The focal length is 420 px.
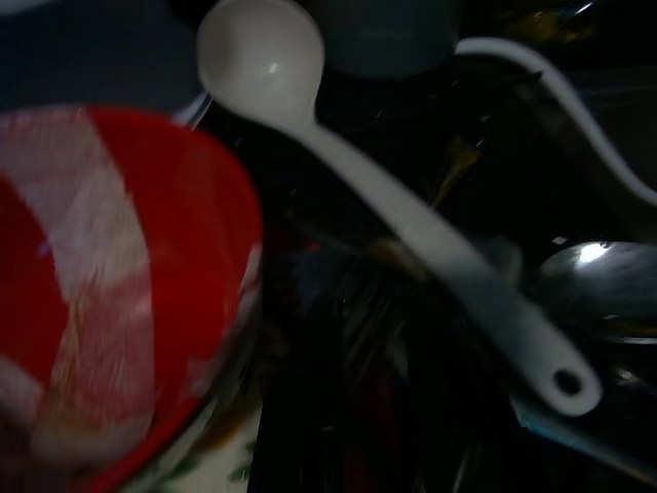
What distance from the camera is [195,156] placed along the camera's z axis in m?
0.133

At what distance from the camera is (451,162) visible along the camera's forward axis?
0.770 ft

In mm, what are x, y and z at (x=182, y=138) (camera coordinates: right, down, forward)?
(-48, -34, 132)

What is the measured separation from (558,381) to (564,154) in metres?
0.168

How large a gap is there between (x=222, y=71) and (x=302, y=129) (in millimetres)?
58

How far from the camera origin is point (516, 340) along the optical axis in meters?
0.135

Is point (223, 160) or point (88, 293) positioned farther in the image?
point (88, 293)

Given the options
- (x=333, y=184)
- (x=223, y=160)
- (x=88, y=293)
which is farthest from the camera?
(x=333, y=184)

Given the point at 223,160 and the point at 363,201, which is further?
the point at 363,201

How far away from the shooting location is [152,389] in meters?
0.147

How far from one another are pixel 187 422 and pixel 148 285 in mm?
94

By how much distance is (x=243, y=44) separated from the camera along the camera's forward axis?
0.759 feet

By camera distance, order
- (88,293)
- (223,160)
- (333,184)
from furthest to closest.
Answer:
(333,184) > (88,293) > (223,160)

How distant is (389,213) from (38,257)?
0.456ft

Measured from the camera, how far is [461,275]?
0.496ft

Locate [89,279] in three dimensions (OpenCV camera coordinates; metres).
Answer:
(-0.098, 0.014, 0.165)

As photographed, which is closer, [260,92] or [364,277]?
[364,277]

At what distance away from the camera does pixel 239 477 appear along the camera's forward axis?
12.8 centimetres

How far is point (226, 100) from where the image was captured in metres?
0.230

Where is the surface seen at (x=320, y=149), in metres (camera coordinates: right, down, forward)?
(-0.006, -0.049, 0.210)

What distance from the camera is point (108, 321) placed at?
16.0 cm

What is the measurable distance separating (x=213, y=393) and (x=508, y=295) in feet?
0.337
